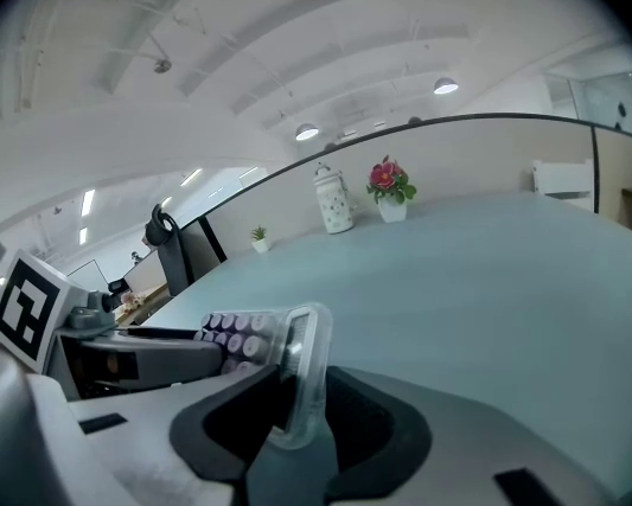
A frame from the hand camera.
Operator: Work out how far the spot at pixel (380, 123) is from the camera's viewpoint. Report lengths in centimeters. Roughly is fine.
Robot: about 480 centimeters
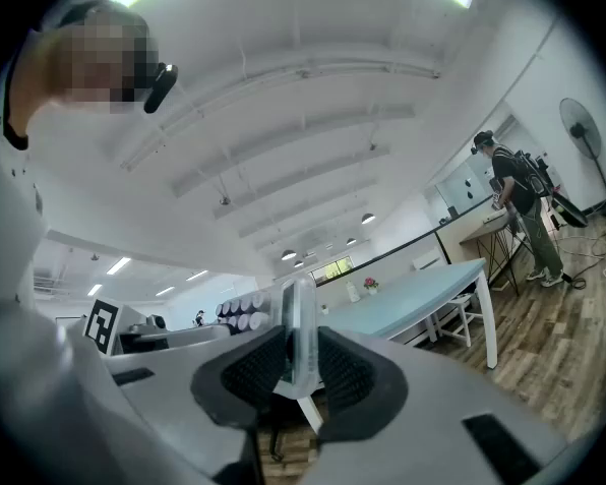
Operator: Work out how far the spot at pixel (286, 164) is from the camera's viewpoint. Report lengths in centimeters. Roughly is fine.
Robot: about 332 centimeters
